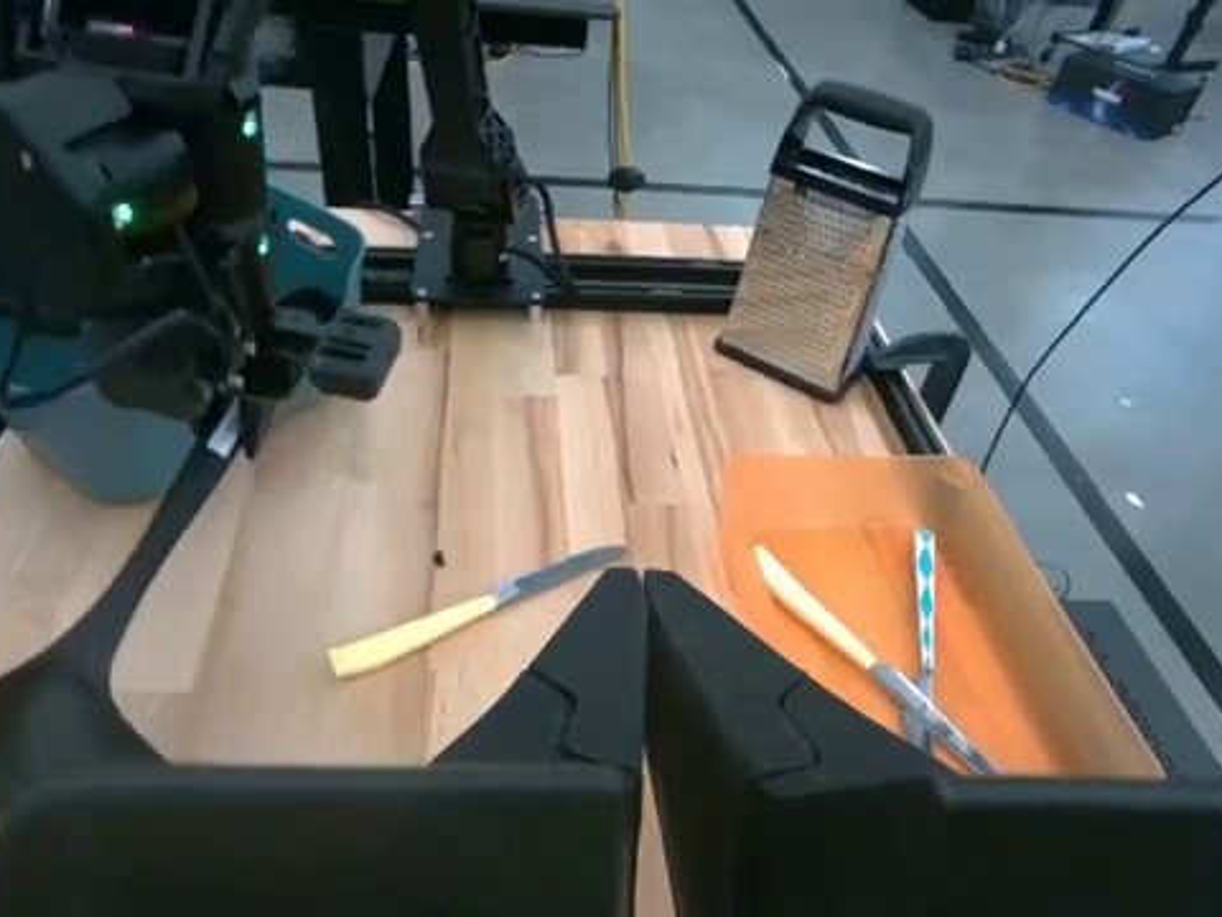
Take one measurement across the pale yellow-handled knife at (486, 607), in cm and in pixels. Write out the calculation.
Physical size ≈ 21.0 cm
Opposite edges: (334, 666), (624, 554)
Size in the image = √((624 - 334)² + (666 - 554)²) = 311 px
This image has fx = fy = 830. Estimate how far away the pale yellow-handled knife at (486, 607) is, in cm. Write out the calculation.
Depth = focal length × physical size / size in the image = 830 × 21.0 / 311 = 56.0 cm
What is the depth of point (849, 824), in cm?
4.6
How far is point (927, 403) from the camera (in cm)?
76.5
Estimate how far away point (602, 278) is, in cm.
83.4
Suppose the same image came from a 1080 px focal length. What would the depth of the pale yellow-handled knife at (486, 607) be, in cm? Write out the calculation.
Depth = focal length × physical size / size in the image = 1080 × 21.0 / 311 = 72.9 cm
